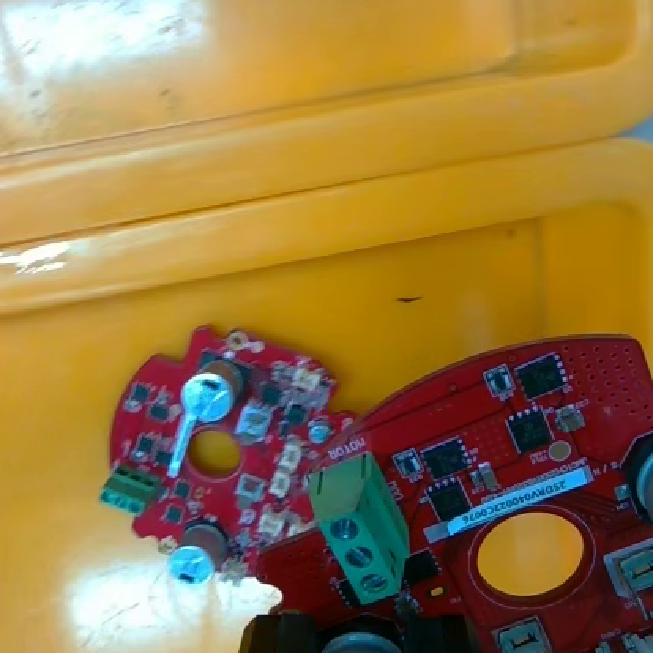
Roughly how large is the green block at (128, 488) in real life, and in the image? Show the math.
Real span ≈ 1.6 cm
Edges: (109, 479), (151, 500)
Apparent span = √((151 - 109)² + (500 - 479)²) = 47 px
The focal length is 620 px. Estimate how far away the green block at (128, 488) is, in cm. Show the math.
Distance = focal length · real span / apparent span = 620 · 1.6 / 47 = 21.1 cm
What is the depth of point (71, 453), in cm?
22.0
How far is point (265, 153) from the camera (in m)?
0.133
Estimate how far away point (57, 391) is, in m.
0.212
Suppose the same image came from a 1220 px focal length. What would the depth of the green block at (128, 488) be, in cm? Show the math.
Distance = focal length · real span / apparent span = 1220 · 1.6 / 47 = 41.5 cm
